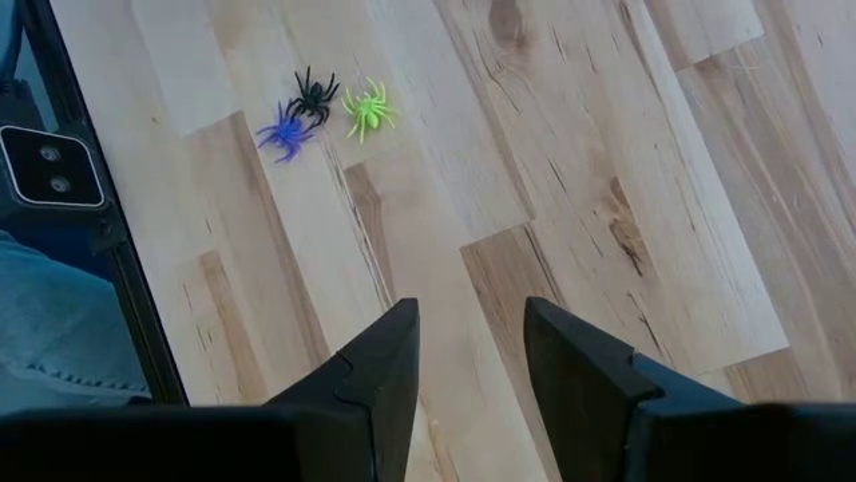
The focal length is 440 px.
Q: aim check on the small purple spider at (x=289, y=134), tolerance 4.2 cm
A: no
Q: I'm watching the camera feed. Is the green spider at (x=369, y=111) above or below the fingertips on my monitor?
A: above
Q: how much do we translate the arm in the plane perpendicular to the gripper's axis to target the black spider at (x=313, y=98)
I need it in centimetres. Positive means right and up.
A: [-8.0, 4.5]
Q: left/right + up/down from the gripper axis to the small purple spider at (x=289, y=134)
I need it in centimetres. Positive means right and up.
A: [-9.4, 2.6]
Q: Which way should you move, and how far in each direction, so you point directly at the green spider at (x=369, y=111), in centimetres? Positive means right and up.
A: [-4.7, 3.8]
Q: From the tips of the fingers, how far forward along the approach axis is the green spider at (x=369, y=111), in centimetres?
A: 15.2
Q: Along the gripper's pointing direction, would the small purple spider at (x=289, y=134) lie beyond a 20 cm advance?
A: no
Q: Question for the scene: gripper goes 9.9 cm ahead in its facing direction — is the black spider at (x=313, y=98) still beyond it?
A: yes
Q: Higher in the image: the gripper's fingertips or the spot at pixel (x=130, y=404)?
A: the gripper's fingertips
